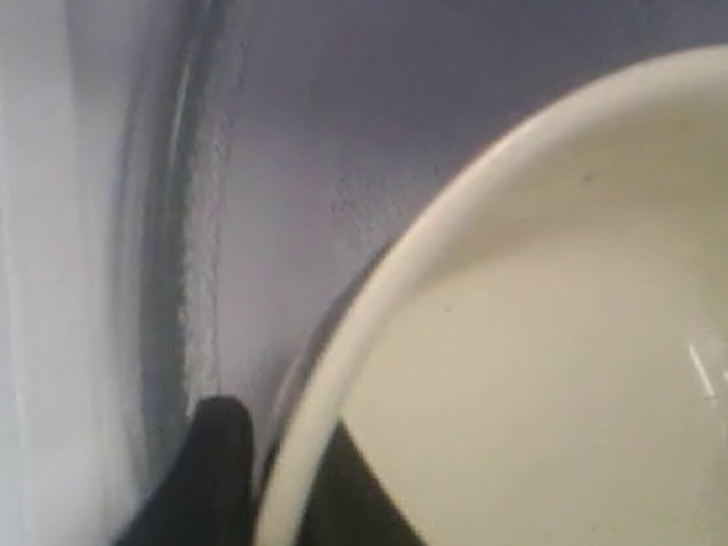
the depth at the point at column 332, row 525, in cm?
Around 9 cm.
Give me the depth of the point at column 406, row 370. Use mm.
146 mm or so.
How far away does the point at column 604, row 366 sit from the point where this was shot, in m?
About 0.16 m.
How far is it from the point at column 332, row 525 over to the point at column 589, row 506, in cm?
8 cm
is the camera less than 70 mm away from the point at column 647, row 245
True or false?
False.
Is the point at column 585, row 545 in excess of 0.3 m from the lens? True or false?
False.
